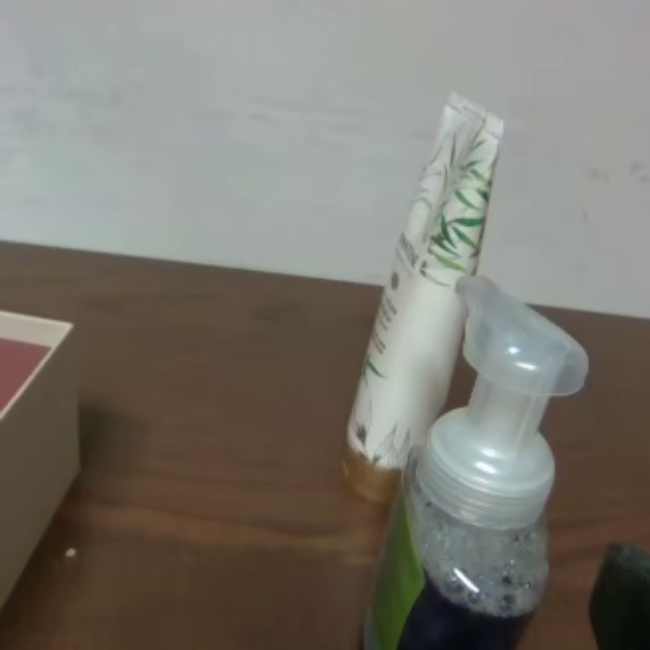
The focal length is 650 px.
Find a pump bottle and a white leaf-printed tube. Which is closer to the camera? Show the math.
Pump bottle: pixel (462, 575), depth ≈ 19.1 cm
White leaf-printed tube: pixel (412, 348), depth ≈ 30.8 cm
Compare the depths: 19.1 < 30.8
Answer: pump bottle
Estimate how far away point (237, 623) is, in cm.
28.2
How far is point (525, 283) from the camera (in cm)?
60.6
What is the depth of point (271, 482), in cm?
36.3
